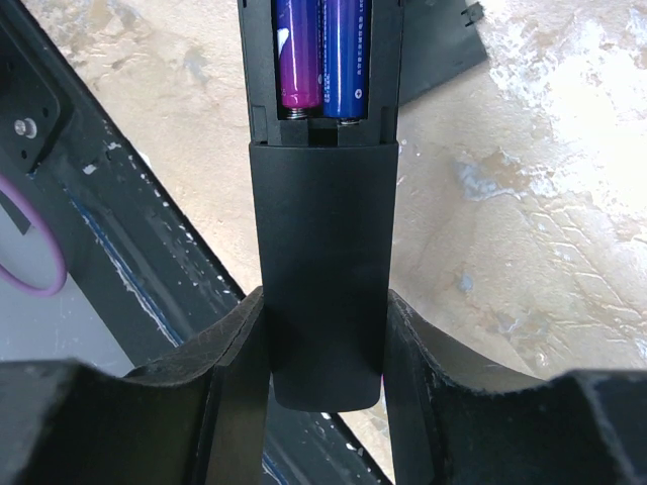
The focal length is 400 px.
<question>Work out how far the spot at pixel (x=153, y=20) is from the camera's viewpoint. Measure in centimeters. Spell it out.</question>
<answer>Twenty-two centimetres.</answer>
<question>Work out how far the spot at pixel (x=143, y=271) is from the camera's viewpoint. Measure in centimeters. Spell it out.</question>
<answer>Twenty-six centimetres.</answer>
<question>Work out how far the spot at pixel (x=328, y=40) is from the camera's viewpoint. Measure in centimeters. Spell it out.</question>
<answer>Nine centimetres.</answer>
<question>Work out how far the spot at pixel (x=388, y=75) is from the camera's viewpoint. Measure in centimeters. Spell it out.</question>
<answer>Nine centimetres.</answer>
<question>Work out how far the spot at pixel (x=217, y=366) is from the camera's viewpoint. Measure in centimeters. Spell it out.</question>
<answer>Eight centimetres.</answer>
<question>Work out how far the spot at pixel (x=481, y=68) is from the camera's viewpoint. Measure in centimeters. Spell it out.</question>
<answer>Seventeen centimetres.</answer>
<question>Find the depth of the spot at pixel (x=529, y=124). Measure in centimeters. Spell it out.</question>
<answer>Sixteen centimetres.</answer>
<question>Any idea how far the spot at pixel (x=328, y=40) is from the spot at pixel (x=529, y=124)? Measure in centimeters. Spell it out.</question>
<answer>Eleven centimetres.</answer>
